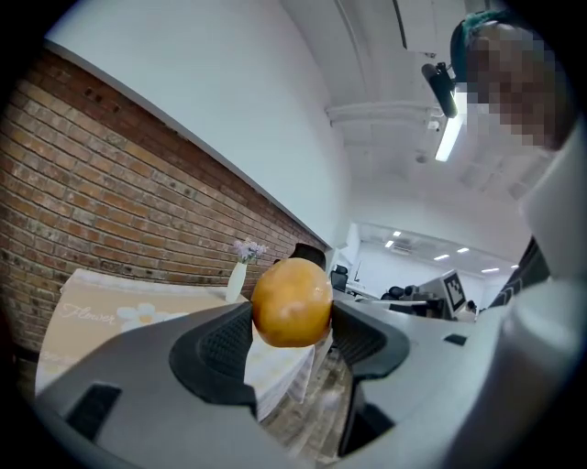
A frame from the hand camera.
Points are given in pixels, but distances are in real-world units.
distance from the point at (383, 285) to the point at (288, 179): 6314 mm
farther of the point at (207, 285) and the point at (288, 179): the point at (288, 179)
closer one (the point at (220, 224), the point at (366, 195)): the point at (220, 224)
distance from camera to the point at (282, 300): 84 mm
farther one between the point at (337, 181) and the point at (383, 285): the point at (383, 285)
